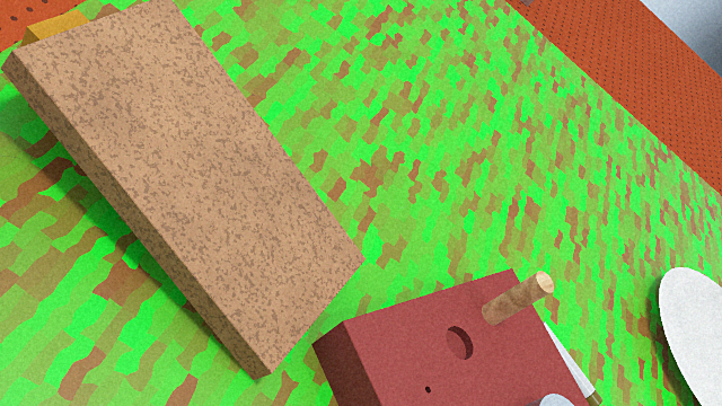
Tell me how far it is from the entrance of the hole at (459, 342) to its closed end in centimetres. 0.8
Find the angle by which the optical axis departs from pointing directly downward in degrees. 49
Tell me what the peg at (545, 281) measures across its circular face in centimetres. 1.7
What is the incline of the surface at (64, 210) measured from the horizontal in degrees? 0
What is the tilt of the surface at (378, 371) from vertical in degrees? 90
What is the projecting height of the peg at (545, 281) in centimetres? 5.7
